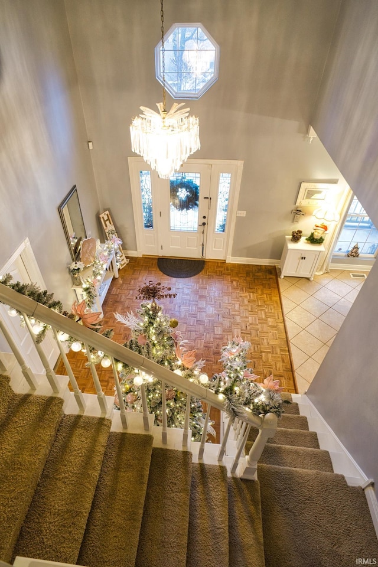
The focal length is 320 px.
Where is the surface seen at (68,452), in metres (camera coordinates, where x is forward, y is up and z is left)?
(1.82, -0.97, 0.69)

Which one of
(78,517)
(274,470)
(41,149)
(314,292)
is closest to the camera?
(78,517)

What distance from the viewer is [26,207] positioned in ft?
11.5

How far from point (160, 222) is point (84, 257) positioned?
1.88m

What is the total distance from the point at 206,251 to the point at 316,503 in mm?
4878

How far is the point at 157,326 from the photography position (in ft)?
9.75

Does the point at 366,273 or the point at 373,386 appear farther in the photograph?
the point at 366,273

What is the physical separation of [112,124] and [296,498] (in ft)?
17.9

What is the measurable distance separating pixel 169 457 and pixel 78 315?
1.10 metres

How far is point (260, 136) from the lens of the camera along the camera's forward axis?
5125 millimetres

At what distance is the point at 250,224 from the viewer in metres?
6.13

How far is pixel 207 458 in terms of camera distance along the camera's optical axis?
2.17m

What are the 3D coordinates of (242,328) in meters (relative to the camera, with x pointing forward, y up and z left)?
(5.30, -0.75, -0.89)

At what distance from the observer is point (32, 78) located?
354 centimetres

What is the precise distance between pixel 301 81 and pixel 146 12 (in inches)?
91.4

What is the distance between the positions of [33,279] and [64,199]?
4.39 ft

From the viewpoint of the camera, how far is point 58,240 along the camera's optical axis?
4.36 meters

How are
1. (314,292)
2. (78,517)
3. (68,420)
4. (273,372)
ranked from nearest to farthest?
1. (78,517)
2. (68,420)
3. (273,372)
4. (314,292)

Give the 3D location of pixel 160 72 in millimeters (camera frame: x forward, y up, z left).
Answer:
(4707, 3135, 417)

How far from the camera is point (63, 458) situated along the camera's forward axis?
5.90 feet

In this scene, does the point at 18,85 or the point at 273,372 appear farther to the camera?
the point at 273,372

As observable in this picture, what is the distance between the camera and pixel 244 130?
509 centimetres

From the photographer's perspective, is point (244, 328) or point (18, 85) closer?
point (18, 85)
